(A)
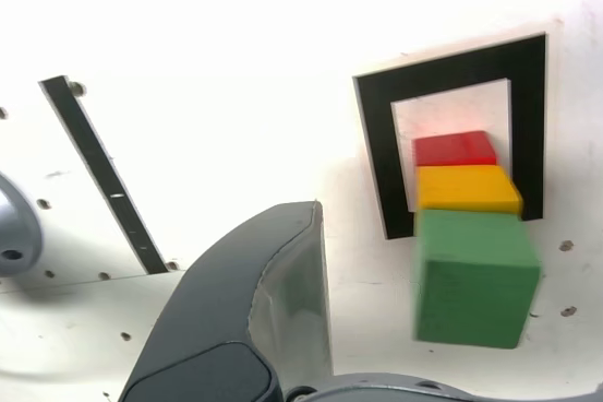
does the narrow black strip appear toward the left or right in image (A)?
left
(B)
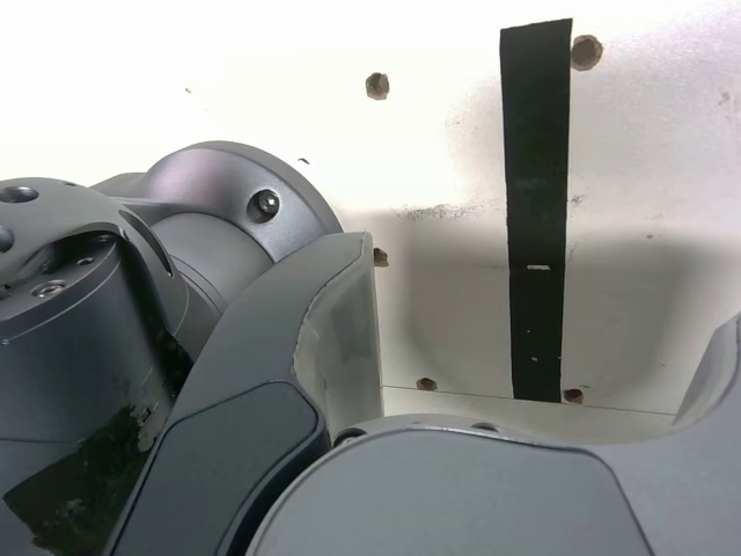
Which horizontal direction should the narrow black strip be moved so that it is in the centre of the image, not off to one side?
left
